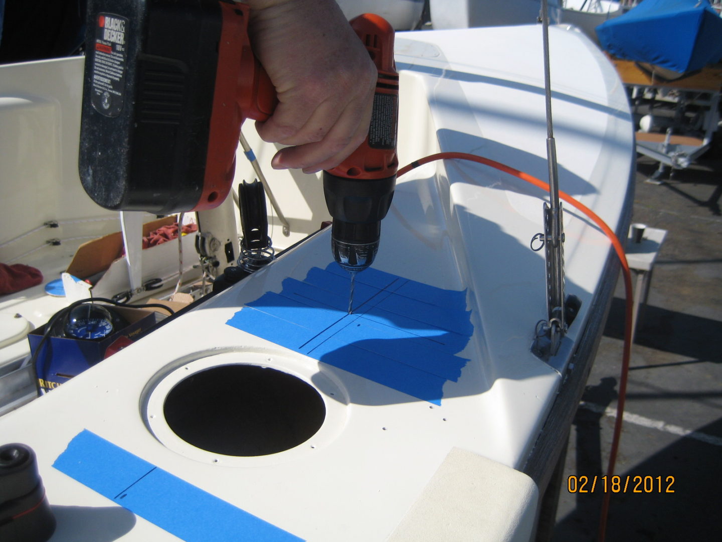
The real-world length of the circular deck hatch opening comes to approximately 146 millimeters.
